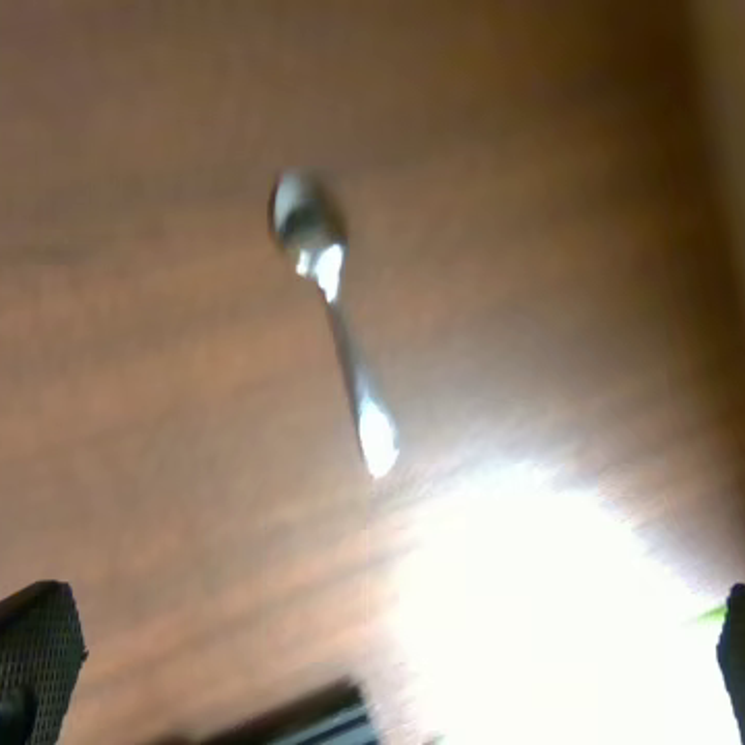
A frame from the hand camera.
**Question:** How far do the arm's fingertips sit from the metal spoon at (x=305, y=216)? A rough figure will do.
**Answer:** 0.34 meters

